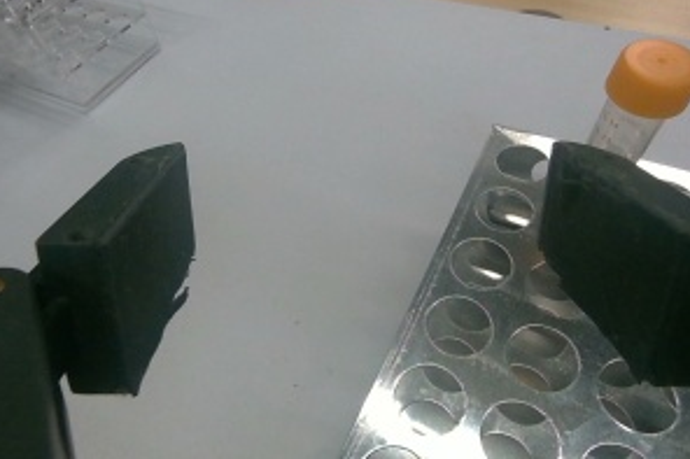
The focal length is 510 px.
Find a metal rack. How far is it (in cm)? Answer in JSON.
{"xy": [523, 343], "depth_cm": 14.1}
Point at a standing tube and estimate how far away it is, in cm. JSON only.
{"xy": [642, 103], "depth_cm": 13.3}
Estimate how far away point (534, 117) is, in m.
0.30
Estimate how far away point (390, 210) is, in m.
0.27
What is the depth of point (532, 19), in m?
0.37
